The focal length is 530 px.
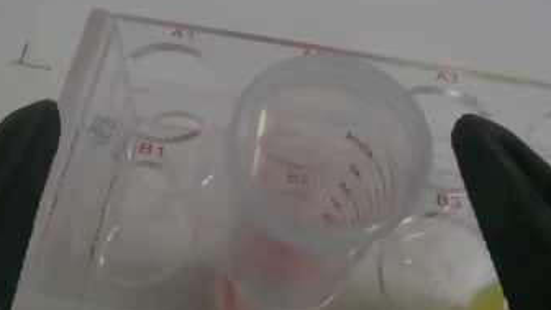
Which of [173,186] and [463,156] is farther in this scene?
[173,186]

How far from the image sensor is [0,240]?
0.265ft

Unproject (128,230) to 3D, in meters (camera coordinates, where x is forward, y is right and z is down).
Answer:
(0.190, -0.054, 0.028)

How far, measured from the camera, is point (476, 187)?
0.364ft

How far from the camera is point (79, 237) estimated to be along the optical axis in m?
0.19

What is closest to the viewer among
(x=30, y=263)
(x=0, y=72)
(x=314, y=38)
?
(x=30, y=263)

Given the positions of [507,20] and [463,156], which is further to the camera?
[507,20]

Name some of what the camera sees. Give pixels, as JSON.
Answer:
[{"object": "clear plastic tube rack", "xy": [181, 202]}]

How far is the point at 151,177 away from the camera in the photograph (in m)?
0.20

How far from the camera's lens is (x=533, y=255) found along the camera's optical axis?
0.09 m

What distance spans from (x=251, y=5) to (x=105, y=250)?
12.9 centimetres

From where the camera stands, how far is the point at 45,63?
0.715 ft

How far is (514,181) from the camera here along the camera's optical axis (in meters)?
0.10

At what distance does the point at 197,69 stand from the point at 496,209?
14.8cm

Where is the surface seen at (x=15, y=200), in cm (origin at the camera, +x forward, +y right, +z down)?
(8.7, -4.5, 0.8)

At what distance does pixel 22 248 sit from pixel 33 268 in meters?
0.10

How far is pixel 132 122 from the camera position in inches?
8.23

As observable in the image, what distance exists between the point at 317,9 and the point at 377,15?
2.8 centimetres
